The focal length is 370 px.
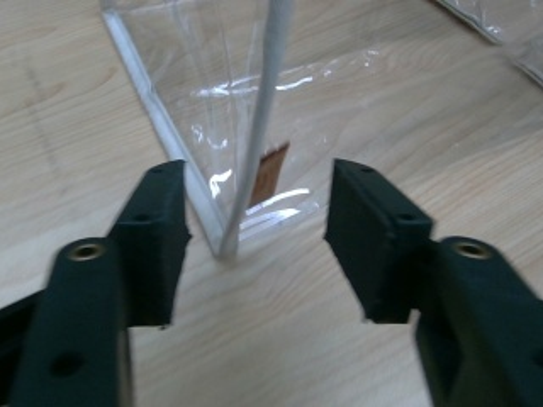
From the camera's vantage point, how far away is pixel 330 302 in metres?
0.167

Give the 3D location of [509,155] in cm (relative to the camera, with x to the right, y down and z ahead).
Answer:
(13.9, -2.8, 22.9)

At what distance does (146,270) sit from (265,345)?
0.295ft

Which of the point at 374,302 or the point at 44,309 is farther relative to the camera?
the point at 374,302

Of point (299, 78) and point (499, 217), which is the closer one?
point (499, 217)

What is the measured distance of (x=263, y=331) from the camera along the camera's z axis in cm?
15.6

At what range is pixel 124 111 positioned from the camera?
208mm

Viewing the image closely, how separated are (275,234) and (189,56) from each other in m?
0.137

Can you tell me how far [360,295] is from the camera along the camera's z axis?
0.309ft

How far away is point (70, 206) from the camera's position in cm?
17.3

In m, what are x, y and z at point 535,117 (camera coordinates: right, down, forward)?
(0.167, -0.055, 0.249)

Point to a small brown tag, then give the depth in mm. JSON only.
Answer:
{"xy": [268, 173], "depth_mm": 180}

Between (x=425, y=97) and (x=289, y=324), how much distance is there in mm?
174

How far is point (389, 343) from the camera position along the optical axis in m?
0.162

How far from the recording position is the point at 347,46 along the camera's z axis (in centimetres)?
26.3

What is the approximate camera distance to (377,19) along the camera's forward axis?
0.284 m

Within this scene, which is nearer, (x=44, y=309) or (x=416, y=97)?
(x=44, y=309)
